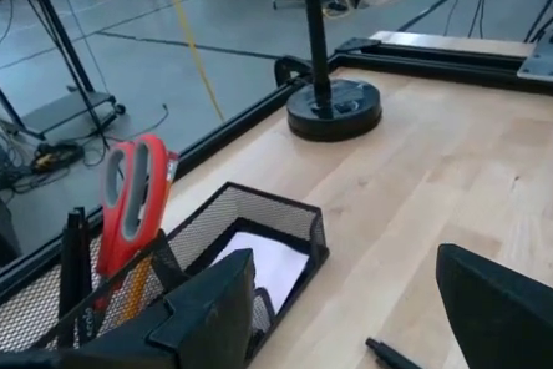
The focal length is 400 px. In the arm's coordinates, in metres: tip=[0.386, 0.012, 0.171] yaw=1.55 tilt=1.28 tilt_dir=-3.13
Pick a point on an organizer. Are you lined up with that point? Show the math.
Organizer: pixel (153, 286)
Where the gripper would land, going straight down: below the picture
Error right in the picture ≈ -0.124 m
Error up in the picture ≈ 0.100 m
Picture right, in the arm's axes = (cos(yaw), sin(yaw)) = (cos(1.55), sin(1.55)) = (0.021, 1.000)
Picture up, in the arm's axes = (-sin(yaw), cos(yaw)) = (-1.000, 0.021)
Move = error right * picture right + error up * picture up = -0.124 * (0.021, 1.000) + 0.100 * (-1.000, 0.021) = (-0.103, -0.122) m
Goal = tip + move = (0.386, 0.012) + (-0.103, -0.122) = (0.283, -0.110) m
Length of the move = sqrt((-0.103)^2 + (-0.122)^2) = 0.160 m
Lined up (within 0.02 m)? 0.160 >= 0.02, so no
